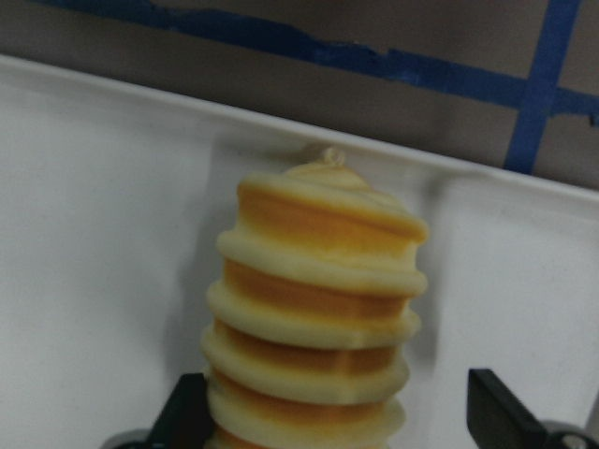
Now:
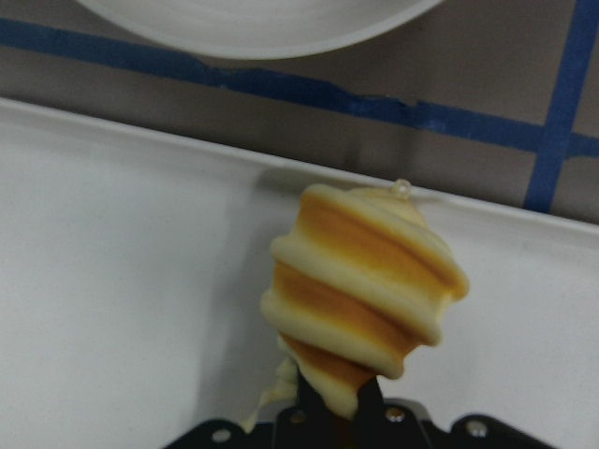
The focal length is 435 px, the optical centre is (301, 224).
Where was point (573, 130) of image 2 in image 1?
[558, 84]
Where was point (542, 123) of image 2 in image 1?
[525, 76]
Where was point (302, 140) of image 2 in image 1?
[262, 91]
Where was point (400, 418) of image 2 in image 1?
on the gripper
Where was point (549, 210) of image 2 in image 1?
[532, 171]
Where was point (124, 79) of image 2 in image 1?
[62, 20]
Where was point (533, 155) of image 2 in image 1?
[515, 112]
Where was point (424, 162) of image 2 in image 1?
[396, 117]
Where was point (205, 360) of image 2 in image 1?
[155, 335]
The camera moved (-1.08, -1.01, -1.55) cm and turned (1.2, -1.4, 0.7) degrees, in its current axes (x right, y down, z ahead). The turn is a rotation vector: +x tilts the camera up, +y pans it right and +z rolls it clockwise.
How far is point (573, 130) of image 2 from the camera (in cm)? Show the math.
Same point in image 1: (558, 84)
Lens distortion: small
Corrected for the turn = (558, 84) rotated by (-1.2, 1.4, -0.7) degrees = (569, 89)
Shift in y = 89 - 130 = -41 px
Pixels from centre = 89 - 224 = -135 px
Depth = (focal length * move down - pixels from centre * move ahead) / shift = (435 * (-1.01) - (-135) * (-1.55)) / (-41) = (-439.35 - 209.25) / (-41) = -648.6 / (-41) = 15.8 cm
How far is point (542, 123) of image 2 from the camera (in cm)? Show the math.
Same point in image 1: (525, 76)
Lens distortion: small
Corrected for the turn = (525, 76) rotated by (-1.2, 1.4, -0.7) degrees = (535, 81)
Shift in y = 81 - 123 = -42 px
Pixels from centre = 81 - 224 = -143 px
Depth = (focal length * move down - pixels from centre * move ahead) / shift = (435 * (-1.01) - (-143) * (-1.55)) / (-42) = (-439.35 - 221.65) / (-42) = -661 / (-42) = 15.7 cm
